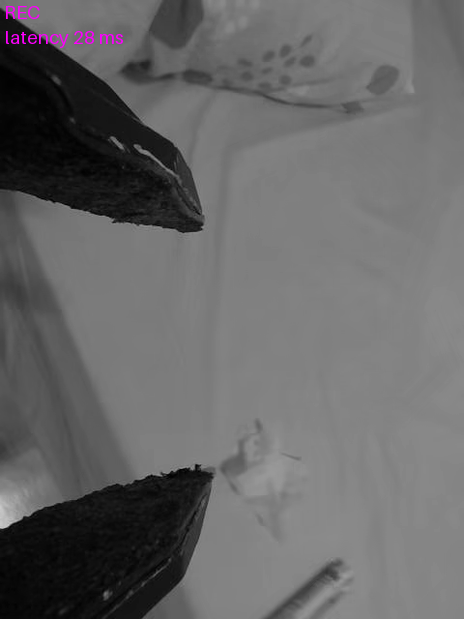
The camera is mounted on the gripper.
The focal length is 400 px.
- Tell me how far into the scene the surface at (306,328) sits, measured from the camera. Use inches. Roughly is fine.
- roughly 17 in
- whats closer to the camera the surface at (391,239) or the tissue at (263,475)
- the tissue at (263,475)
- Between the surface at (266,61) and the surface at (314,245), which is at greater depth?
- the surface at (314,245)
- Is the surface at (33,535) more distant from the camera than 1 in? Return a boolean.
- true
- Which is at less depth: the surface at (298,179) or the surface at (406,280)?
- the surface at (298,179)
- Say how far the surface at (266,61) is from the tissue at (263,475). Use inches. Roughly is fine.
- roughly 15 in
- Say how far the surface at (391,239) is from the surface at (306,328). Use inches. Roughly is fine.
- roughly 9 in
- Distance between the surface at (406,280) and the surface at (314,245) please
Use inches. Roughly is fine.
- roughly 7 in
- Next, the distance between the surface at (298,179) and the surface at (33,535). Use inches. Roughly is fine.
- roughly 18 in
